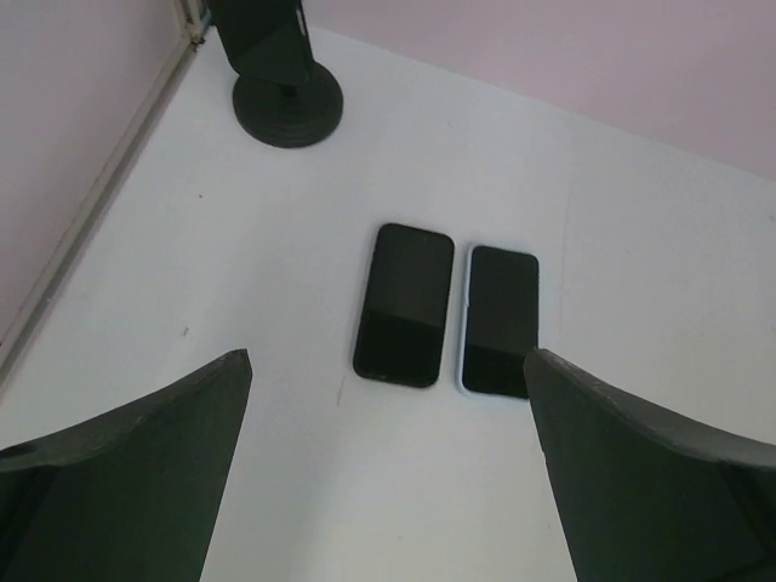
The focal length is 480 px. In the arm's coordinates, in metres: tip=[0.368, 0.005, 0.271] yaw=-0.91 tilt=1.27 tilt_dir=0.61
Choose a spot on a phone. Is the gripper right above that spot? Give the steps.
Phone: pixel (400, 338)
Where the gripper would land: (337, 433)
Error right in the picture ≈ 0.051 m
Error up in the picture ≈ 0.079 m
Picture right, in the arm's axes = (cos(yaw), sin(yaw)) = (cos(-0.91), sin(-0.91)) = (0.614, -0.790)
Picture up, in the arm's axes = (-sin(yaw), cos(yaw)) = (0.790, 0.614)
Move = error right × picture right + error up × picture up = 0.051 × (0.614, -0.790) + 0.079 × (0.790, 0.614) = (0.094, 0.008) m
Target = tip + move = (0.368, 0.005) + (0.094, 0.008) = (0.462, 0.013) m
Distance to move = √(0.094² + 0.008²) = 0.094 m
Lined up (within 0.02 m)? 0.094 ≥ 0.02, so no
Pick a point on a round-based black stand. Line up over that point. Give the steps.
Round-based black stand: pixel (286, 115)
Where the gripper would land: (337, 433)
Error right in the picture ≈ -0.063 m
Error up in the picture ≈ 0.299 m
Picture right, in the arm's axes = (cos(yaw), sin(yaw)) = (cos(-0.91), sin(-0.91)) = (0.614, -0.790)
Picture up, in the arm's axes = (-sin(yaw), cos(yaw)) = (0.790, 0.614)
Move = error right × picture right + error up × picture up = -0.063 × (0.614, -0.790) + 0.299 × (0.790, 0.614) = (0.198, 0.233) m
Target = tip + move = (0.368, 0.005) + (0.198, 0.233) = (0.566, 0.238) m
Distance to move = √(0.198² + 0.233²) = 0.306 m
Lined up to begin with (within 0.02 m)? 0.306 ≥ 0.02, so no
